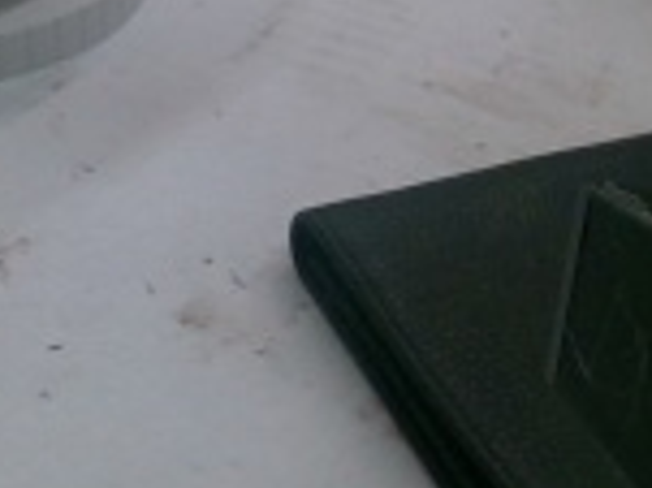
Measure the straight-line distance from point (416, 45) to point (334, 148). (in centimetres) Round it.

About 7 centimetres, straight-line.

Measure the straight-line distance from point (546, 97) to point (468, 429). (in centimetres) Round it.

About 15 centimetres, straight-line.

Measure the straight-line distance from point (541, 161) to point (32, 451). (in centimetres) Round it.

About 14 centimetres, straight-line.

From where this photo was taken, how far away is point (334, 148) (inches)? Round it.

11 inches, roughly.

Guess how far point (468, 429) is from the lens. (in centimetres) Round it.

Estimated at 18 centimetres.

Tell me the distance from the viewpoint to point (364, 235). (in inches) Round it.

Depth: 8 inches.

